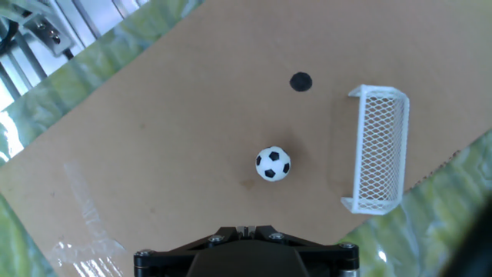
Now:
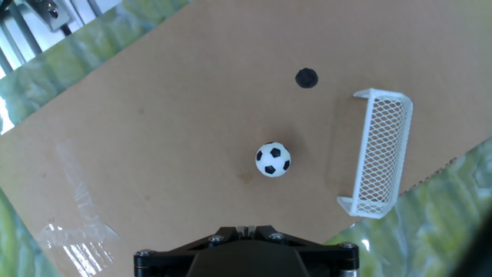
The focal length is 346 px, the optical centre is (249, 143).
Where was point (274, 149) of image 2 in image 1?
[272, 153]
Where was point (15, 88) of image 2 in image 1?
[23, 112]
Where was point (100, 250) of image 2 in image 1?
[109, 265]
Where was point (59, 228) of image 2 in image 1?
[69, 245]
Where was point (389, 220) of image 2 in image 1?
[396, 218]
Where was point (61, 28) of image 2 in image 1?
[63, 52]
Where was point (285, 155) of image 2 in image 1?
[284, 158]
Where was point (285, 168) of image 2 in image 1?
[285, 171]
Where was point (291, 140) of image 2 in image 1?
[290, 144]
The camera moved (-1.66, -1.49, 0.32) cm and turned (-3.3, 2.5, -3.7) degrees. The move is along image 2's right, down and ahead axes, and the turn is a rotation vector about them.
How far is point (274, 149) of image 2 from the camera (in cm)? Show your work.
Same point in image 1: (272, 153)
Lens distortion: small
With the camera's turn undone = (272, 153) rotated by (3.3, -2.5, 3.7) degrees = (257, 134)
Shift in x = 257 - 274 = -17 px
Pixels from centre = 257 - 249 = 8 px
Depth = (focal length * move right - pixels from centre * move ahead) / shift = (346 * (-1.66) - 8 * 0.32) / (-17) = (-574.36 - 2.56) / (-17) = -576.92 / (-17) = 33.9 cm
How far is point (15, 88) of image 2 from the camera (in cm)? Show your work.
Same point in image 1: (23, 112)
Lens distortion: small
With the camera's turn undone = (23, 112) rotated by (3.3, -2.5, 3.7) degrees = (2, 75)
Shift in x = 2 - 15 = -13 px
Pixels from centre = 2 - 249 = -247 px
Depth = (focal length * move right - pixels from centre * move ahead) / shift = (346 * (-1.66) - (-247) * 0.32) / (-13) = (-574.36 - (-79.04)) / (-13) = -495.32 / (-13) = 38.1 cm
